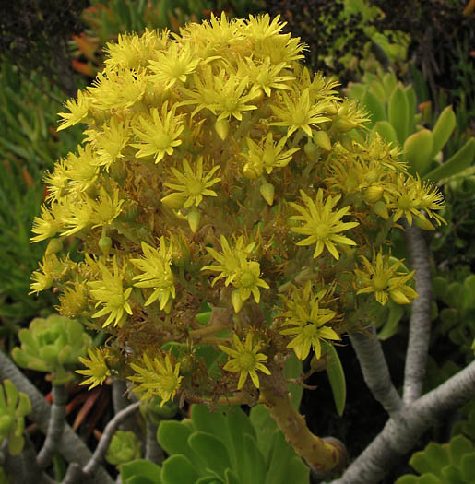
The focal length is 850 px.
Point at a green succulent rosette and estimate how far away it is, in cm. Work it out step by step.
Location: (52, 347)
Opposite edges: (12, 356), (90, 338)
Span in the image = sqrt((90 - 12)^2 + (356 - 338)^2) = 80 px
Actual span: about 3.7 cm
Distance = focal length * actual span / span in the image = 850 * 3.7 / 80 = 39.3 cm
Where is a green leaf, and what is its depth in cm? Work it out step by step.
Location: (336, 377)
Opposite edges: (327, 343), (342, 414)
Span in the image = sqrt((342 - 327)^2 + (414 - 343)^2) = 73 px
Actual span: about 2.7 cm
Distance = focal length * actual span / span in the image = 850 * 2.7 / 73 = 31.4 cm
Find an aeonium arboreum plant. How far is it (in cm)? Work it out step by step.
Location: (224, 217)
Opposite edges: (191, 25), (316, 467)
Span in the image = sqrt((316 - 191)^2 + (467 - 25)^2) = 459 px
Actual span: about 13.9 cm
Distance = focal length * actual span / span in the image = 850 * 13.9 / 459 = 25.7 cm
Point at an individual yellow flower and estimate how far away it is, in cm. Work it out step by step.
Location: (307, 321)
Opposite edges: (307, 281), (317, 359)
Span in the image = sqrt((317 - 307)^2 + (359 - 281)^2) = 79 px
Actual span: about 2.3 cm
Distance = focal length * actual span / span in the image = 850 * 2.3 / 79 = 24.7 cm
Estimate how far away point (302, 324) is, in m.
0.25
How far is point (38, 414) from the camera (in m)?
0.39
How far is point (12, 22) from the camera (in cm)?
48.1
